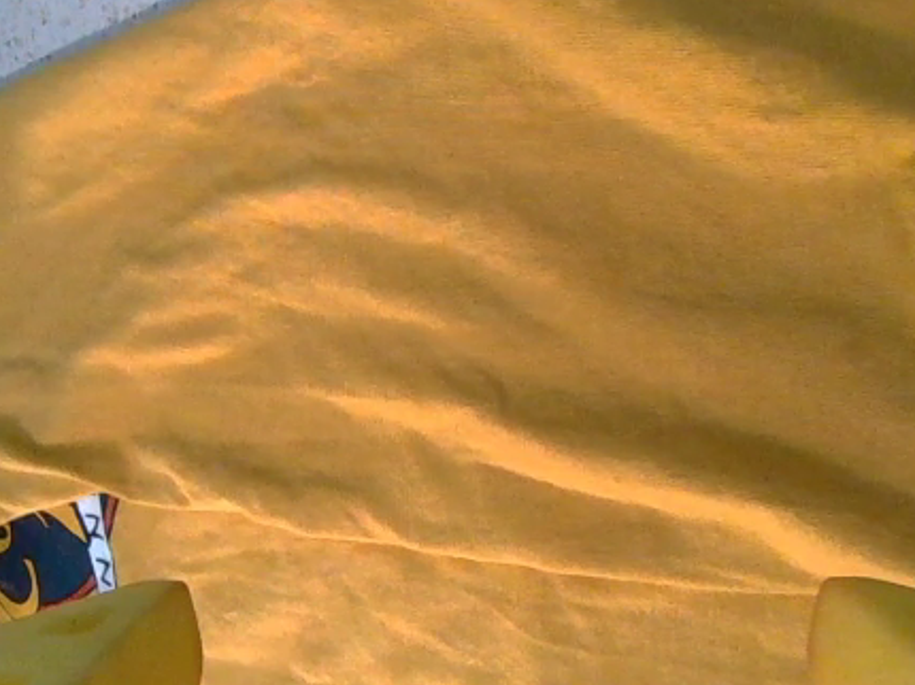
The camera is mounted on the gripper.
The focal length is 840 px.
- hand lateral shift for the yellow cloth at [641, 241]: 29 mm to the right
- TCP approach offset of the yellow cloth: 91 mm
- the yellow cloth offset above or below gripper aim (wrist camera): 10 mm up
